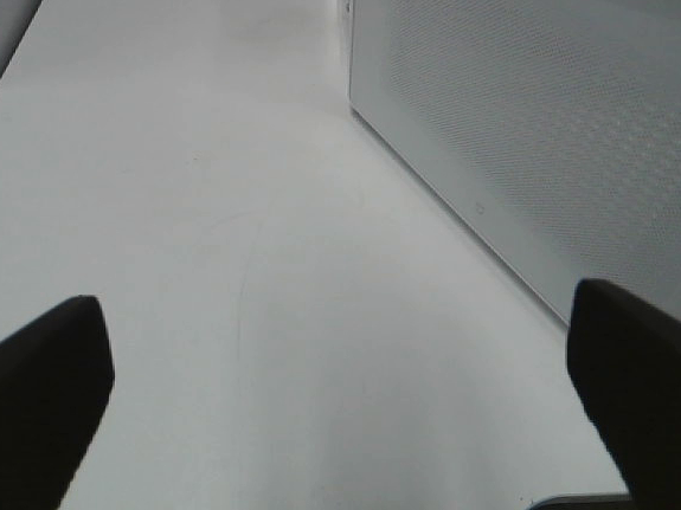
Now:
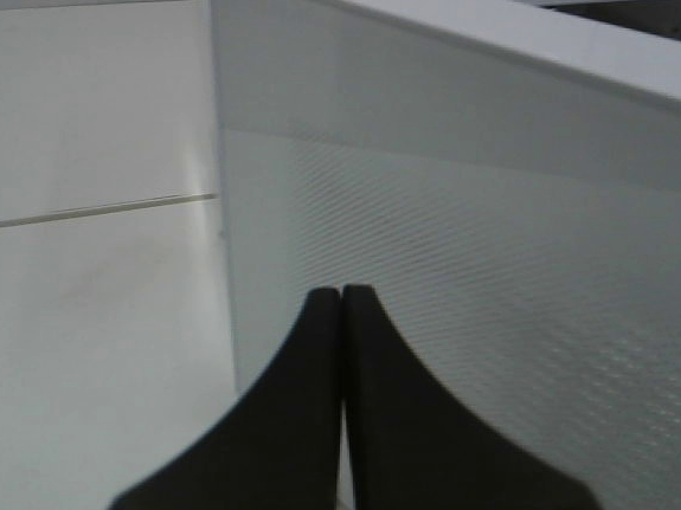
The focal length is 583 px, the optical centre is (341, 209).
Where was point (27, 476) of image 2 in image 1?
[226, 120]
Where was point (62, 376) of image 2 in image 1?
[242, 78]
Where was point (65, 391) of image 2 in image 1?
[245, 85]
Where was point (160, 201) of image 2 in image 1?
out of view
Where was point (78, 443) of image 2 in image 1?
[253, 111]
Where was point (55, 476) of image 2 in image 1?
[241, 123]
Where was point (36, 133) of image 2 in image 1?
out of view
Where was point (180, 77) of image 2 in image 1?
out of view
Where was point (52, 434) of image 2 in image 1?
[239, 105]
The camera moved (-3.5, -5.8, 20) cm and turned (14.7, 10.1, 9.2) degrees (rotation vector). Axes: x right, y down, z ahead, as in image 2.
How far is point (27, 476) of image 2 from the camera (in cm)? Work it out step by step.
Same point in image 1: (226, 120)
Lens distortion: small
With the camera's turn undone = (226, 120) rotated by (-14.7, -10.1, -9.2) degrees = (113, 299)
Disparity in y = 299 - 476 = -177 px
Pixels from centre = 299 - 209 = 90 px
Depth = (focal length * move down - pixels from centre * move ahead) / disparity = (583 * (-5.8) - 90 * 20) / (-177) = (-3381.4 - 1800) / (-177) = -5181.4 / (-177) = 29.3 cm
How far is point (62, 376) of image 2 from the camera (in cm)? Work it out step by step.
Same point in image 1: (242, 78)
Lens distortion: small
With the camera's turn undone = (242, 78) rotated by (-14.7, -10.1, -9.2) degrees = (127, 253)
Disparity in y = 253 - 376 = -123 px
Pixels from centre = 253 - 209 = 44 px
Depth = (focal length * move down - pixels from centre * move ahead) / disparity = (583 * (-5.8) - 44 * 20) / (-123) = (-3381.4 - 880) / (-123) = -4261.4 / (-123) = 34.6 cm
